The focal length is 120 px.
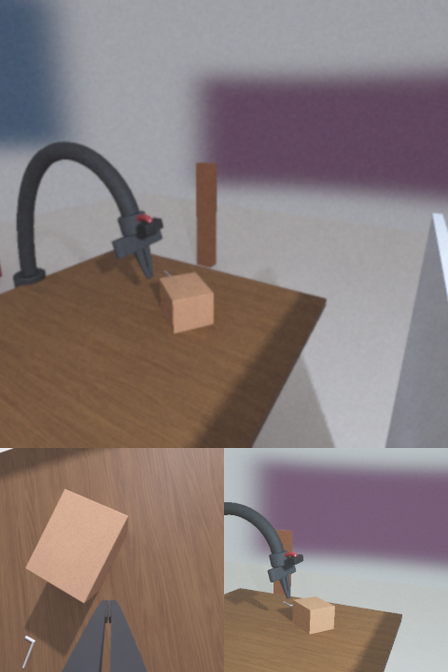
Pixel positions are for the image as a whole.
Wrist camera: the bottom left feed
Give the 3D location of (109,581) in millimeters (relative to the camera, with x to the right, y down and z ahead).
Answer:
(-6, 43, 237)

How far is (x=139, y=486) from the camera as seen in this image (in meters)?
0.243

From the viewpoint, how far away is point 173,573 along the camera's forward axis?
0.738ft

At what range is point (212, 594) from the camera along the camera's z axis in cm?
21.6

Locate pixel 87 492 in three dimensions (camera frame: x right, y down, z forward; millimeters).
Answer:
(-55, -148, 255)

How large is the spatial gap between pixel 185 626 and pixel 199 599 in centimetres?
5.4

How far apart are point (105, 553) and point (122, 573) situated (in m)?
0.094

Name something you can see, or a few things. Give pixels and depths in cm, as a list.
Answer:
- hex key [30,650]: 24.2 cm
- box [79,545]: 15.8 cm

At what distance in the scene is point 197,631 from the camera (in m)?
0.215

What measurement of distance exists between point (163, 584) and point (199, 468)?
0.231m

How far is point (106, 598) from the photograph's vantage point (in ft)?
0.774

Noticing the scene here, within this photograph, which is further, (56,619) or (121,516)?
(56,619)

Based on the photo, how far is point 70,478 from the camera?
0.262 m

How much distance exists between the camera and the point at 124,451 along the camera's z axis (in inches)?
9.89

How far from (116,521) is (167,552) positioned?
13.0cm

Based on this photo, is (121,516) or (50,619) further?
(50,619)

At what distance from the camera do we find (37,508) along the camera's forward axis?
266 mm
